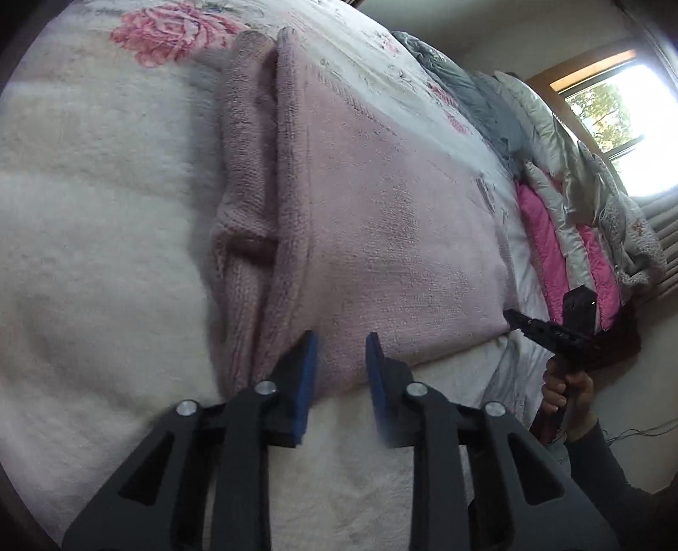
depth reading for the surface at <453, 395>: 7.8 inches
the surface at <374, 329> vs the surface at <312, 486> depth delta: 2.0 inches
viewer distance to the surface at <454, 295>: 8.5 inches
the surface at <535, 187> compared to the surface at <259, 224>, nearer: The surface at <259, 224>
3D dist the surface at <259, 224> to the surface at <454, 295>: 7.2 inches
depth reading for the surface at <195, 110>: 4.0 inches
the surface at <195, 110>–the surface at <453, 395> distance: 11.0 inches
